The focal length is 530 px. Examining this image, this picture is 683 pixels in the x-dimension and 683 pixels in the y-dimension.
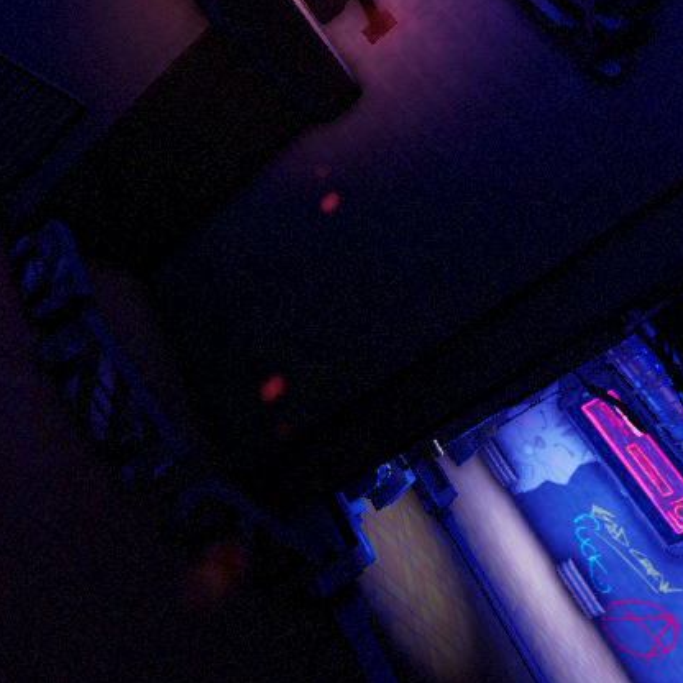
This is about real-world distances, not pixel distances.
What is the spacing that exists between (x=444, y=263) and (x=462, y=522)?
1280 cm

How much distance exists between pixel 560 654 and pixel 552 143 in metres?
17.7

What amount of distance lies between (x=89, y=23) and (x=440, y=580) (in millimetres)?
14600

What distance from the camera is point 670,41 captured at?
7177 mm

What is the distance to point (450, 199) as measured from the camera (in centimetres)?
824

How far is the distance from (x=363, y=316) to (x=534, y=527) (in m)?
22.3

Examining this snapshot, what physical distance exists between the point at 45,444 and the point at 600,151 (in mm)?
8481

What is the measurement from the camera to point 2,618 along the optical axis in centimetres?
526

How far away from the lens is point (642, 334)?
1209cm

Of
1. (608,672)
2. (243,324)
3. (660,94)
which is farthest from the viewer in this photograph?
(608,672)

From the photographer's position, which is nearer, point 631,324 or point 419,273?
point 419,273

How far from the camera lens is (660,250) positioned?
7482 millimetres

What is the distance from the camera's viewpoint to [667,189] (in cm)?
710

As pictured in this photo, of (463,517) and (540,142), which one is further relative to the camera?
(463,517)

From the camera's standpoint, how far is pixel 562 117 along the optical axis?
7.67 meters

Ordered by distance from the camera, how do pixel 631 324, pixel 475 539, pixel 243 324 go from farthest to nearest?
pixel 475 539, pixel 631 324, pixel 243 324

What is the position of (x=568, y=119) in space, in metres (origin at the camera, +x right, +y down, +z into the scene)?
(3.32, -3.30, 7.63)

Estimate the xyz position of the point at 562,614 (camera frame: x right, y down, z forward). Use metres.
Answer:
(8.29, 10.19, 22.03)

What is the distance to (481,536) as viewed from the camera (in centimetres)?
1952

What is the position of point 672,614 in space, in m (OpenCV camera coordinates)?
(13.83, 11.28, 24.75)

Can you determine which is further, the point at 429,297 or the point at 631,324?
the point at 631,324

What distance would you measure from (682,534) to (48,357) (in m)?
26.0

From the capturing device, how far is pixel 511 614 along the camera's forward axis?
56.9 ft
